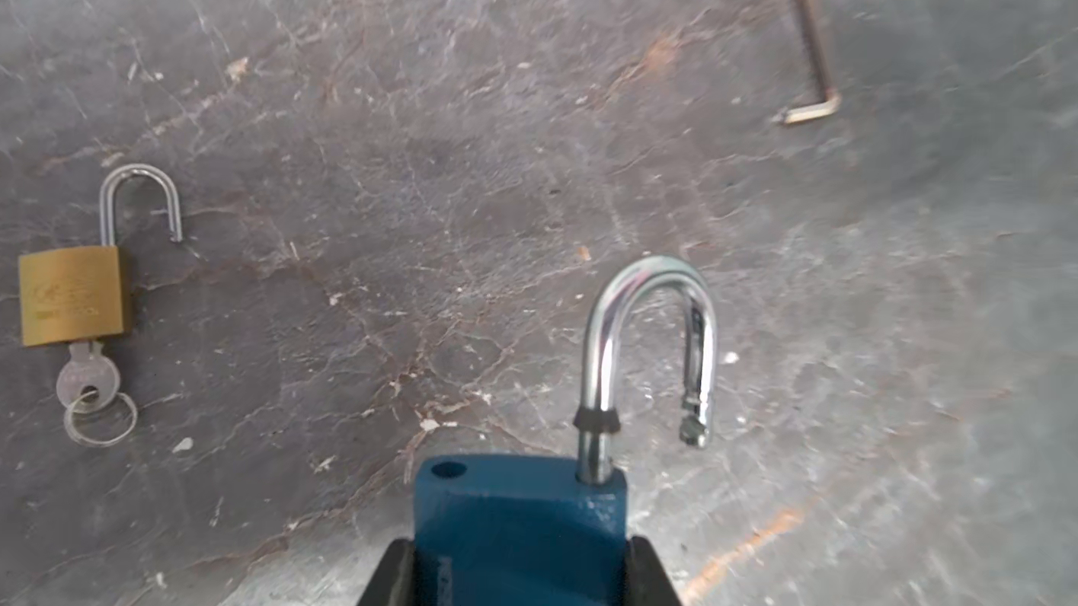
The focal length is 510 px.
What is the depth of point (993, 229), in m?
0.22
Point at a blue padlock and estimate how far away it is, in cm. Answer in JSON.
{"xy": [519, 519], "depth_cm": 8.5}
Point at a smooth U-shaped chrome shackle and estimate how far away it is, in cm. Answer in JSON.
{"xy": [656, 272], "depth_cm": 9.6}
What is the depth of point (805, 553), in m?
0.18
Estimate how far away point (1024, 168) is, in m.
0.23
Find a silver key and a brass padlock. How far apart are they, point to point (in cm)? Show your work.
Silver key: pixel (87, 374), depth ≈ 14.4 cm
Brass padlock: pixel (71, 282), depth ≈ 14.3 cm
Offset across the image ≈ 2.5 cm
Depth offset = 14.4 - 14.3 = 0.1 cm
Straight-line distance = √(offset across the image² + depth offset²) = √(2.5² + 0.1²) = 2.5 cm
